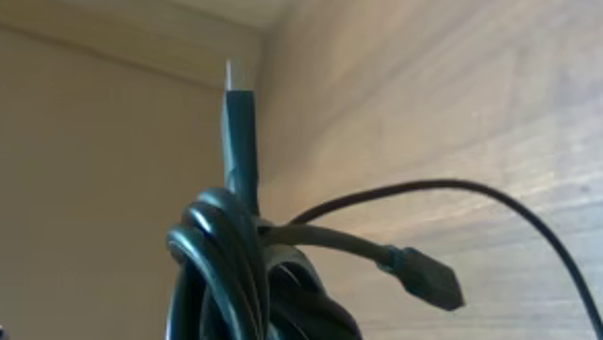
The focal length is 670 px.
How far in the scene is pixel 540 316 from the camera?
0.33 m

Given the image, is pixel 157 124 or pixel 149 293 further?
pixel 157 124

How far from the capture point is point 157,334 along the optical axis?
0.89 metres

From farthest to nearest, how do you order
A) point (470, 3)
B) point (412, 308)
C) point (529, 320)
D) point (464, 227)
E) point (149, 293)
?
1. point (149, 293)
2. point (470, 3)
3. point (412, 308)
4. point (464, 227)
5. point (529, 320)

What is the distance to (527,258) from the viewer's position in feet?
1.14

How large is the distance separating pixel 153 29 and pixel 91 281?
378 mm

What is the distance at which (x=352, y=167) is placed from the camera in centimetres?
58.6

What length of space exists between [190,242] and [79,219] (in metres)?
0.87

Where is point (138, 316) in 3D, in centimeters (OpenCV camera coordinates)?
(-22.4, 20.1, 89.1)

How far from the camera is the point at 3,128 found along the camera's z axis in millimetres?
898

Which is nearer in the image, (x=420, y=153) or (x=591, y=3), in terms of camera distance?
(x=591, y=3)

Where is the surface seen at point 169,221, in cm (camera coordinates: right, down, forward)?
(-18.8, 7.3, 93.1)

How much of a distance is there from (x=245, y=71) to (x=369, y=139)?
471mm

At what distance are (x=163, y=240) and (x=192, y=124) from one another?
0.17 metres

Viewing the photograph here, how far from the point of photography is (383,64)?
1.899 feet

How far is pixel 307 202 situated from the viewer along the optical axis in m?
0.67

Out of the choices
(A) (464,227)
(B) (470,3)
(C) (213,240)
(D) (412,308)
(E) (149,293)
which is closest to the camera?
(C) (213,240)

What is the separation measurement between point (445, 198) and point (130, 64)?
2.143ft

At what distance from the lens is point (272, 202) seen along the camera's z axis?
2.549 ft

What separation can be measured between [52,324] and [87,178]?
0.21m

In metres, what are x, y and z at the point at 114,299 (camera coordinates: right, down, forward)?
(-0.258, 0.178, 0.888)

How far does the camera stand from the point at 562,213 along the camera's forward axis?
1.092ft

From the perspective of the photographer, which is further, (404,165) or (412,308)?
(404,165)
